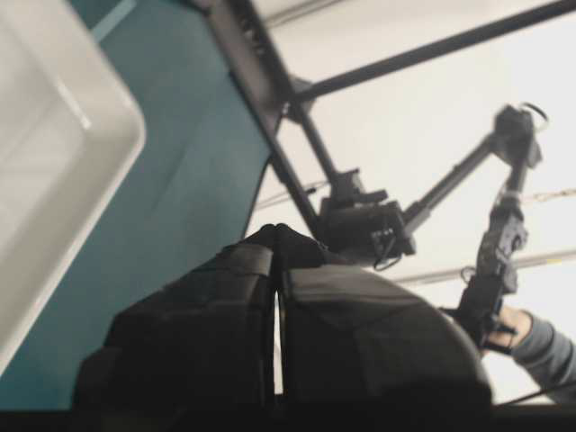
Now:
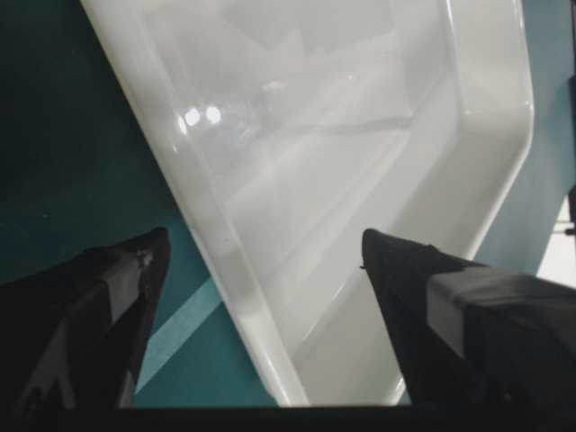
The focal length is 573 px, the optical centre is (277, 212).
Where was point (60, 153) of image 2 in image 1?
out of view
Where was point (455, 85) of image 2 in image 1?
[67, 105]
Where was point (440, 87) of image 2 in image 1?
[47, 111]
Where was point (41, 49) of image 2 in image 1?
out of view
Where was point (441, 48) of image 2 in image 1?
[37, 81]
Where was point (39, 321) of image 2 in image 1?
out of view
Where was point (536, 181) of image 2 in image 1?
[212, 159]
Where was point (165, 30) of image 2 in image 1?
out of view
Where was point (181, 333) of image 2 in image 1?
out of view
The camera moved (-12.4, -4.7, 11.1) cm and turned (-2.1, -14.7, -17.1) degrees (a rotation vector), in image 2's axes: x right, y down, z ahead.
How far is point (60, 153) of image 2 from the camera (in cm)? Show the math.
Same point in image 1: out of view, so can't triangulate
Depth by eye: about 15.6 cm
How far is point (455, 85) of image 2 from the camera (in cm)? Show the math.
Same point in image 1: (67, 105)
Lens distortion: small
With the camera's turn undone = (67, 105) rotated by (2.1, 14.7, 17.1) degrees = (261, 56)
Disparity in x = 261 - 455 = -194 px
Pixels from centre = 261 - 277 = -16 px
Depth = (focal length * move right - pixels from centre * move ahead) / disparity = (573 * (-12.4) - (-16) * 11.1) / (-194) = (-7105.2 - (-177.6)) / (-194) = -6927.6 / (-194) = 35.7 cm
